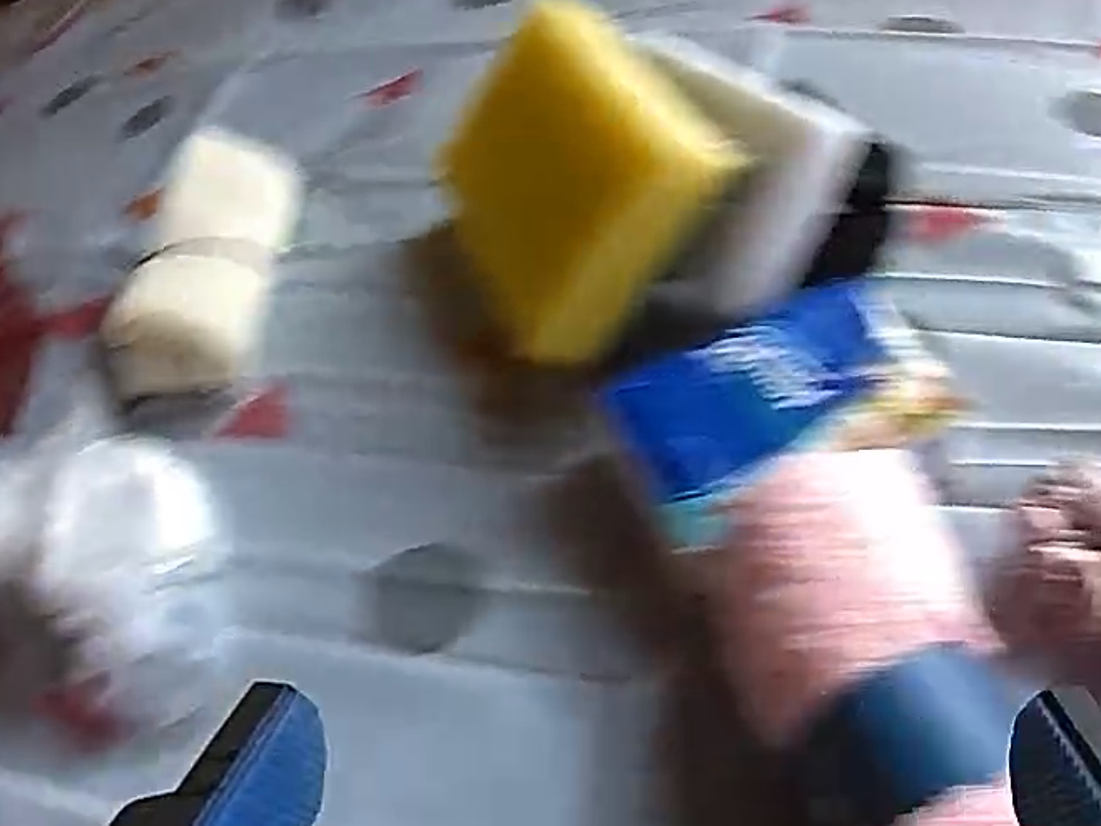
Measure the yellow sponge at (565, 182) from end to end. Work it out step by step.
True size ≈ 7.6 cm
Endpoints: (483, 289), (654, 67)
Size in pixels = sqrt((654 - 483)^2 + (289 - 67)^2) = 280 px
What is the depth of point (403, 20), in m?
0.45
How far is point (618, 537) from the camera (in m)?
0.24
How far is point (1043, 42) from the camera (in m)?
0.36
